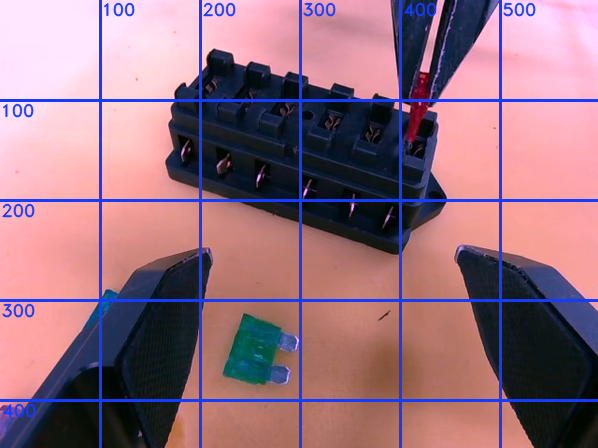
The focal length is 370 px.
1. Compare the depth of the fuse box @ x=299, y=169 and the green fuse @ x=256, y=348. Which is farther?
the fuse box
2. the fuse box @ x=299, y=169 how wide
5.3 centimetres
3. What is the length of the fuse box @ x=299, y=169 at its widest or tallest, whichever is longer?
10.6 centimetres
